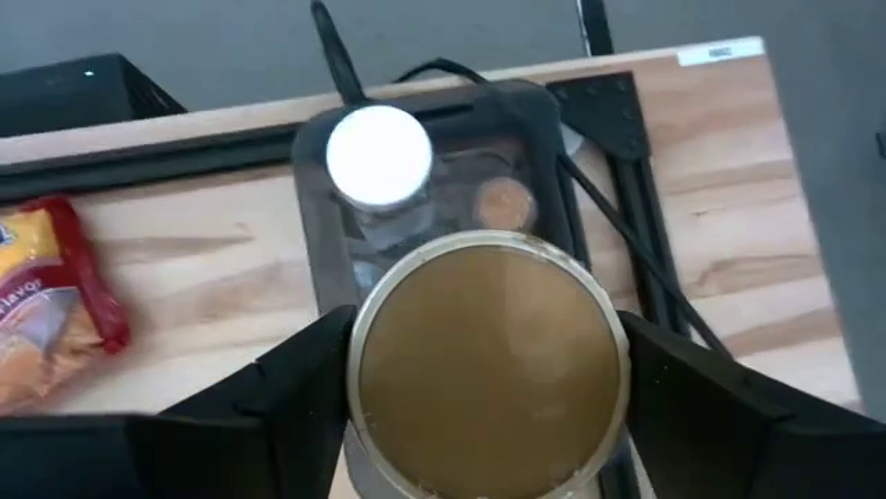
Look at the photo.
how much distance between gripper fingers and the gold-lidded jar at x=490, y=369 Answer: Looks like 0.016 m.
